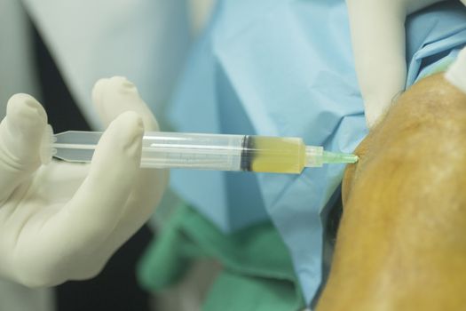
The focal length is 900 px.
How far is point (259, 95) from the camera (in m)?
0.466
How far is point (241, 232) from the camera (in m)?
0.528
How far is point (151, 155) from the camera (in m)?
0.416
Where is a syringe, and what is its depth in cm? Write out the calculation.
Position in the image: (208, 152)
Endpoints: (51, 147), (357, 157)
Span in the image = √((357 − 51)² + (157 − 147)²) = 306 px
Real span ≈ 14.0 cm
Depth = focal length × real span / span in the image = 900 × 14.0 / 306 = 41.2 cm
